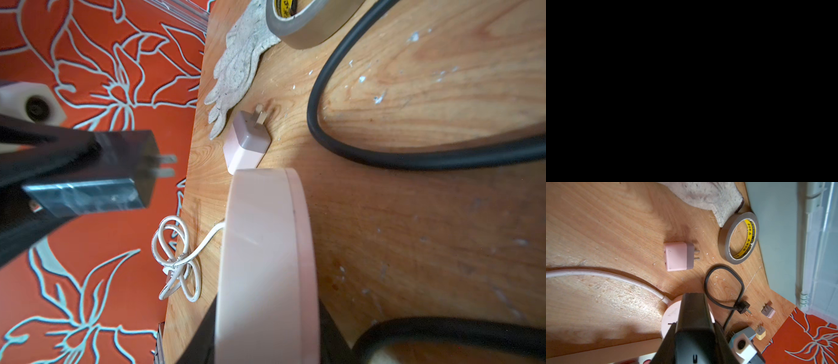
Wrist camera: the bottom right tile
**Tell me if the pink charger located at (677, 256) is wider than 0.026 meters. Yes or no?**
yes

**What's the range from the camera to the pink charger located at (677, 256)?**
It's roughly 0.157 meters from the lens.

